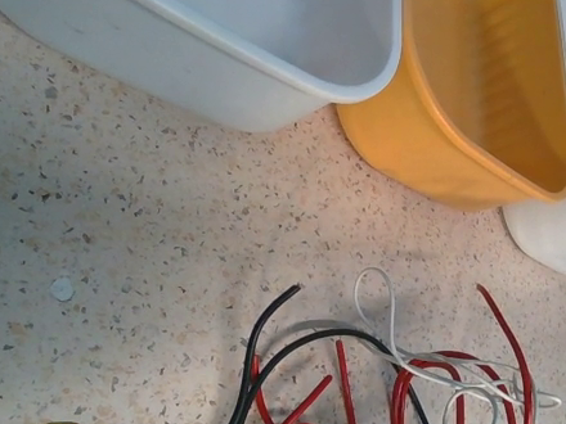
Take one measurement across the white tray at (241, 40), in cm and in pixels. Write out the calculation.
Real span ≈ 13.2 cm
Opposite edges: (52, 47), (399, 47)
Span in the image = 399 - 52 = 347 px
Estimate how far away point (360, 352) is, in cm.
25.0
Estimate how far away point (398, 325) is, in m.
0.273
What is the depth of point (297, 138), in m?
0.252
